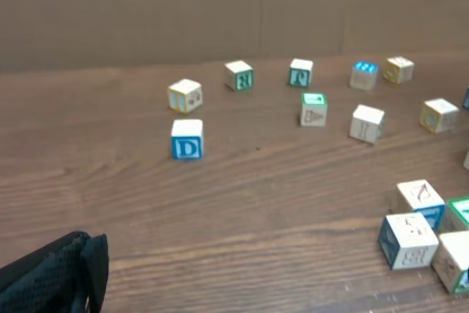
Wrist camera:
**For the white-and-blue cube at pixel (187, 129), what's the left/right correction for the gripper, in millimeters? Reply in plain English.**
The lateral offset of the white-and-blue cube at pixel (187, 129) from the gripper fingertips is 90 millimeters left.

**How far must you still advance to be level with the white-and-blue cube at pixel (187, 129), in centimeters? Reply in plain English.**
The forward offset of the white-and-blue cube at pixel (187, 129) from the gripper's fingertips along the tool axis is 26.6 centimeters.

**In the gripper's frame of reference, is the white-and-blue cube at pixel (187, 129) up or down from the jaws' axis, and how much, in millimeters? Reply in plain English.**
The up/down offset of the white-and-blue cube at pixel (187, 129) from the tool axis, in gripper coordinates, is 99 millimeters down.

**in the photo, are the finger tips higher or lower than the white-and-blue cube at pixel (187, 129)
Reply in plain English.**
In the photo, the finger tips appear lower than the white-and-blue cube at pixel (187, 129).

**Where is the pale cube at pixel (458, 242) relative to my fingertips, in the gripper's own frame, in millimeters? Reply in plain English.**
In the gripper frame, the offset from the fingertips to the pale cube at pixel (458, 242) is 135 millimeters right, 123 millimeters down and 132 millimeters forward.

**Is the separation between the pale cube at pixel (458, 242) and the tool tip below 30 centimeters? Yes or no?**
yes

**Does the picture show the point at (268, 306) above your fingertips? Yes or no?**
No.

